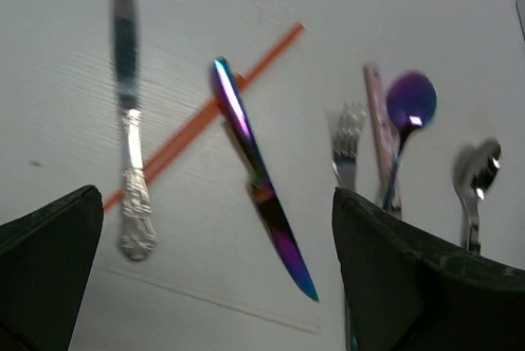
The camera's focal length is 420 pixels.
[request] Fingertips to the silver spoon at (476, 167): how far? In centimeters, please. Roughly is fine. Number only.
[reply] 33
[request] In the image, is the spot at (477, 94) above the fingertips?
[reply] yes
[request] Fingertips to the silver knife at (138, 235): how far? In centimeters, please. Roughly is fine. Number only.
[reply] 18
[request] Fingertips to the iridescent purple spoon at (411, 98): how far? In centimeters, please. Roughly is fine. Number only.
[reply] 28
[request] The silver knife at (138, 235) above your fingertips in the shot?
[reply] no
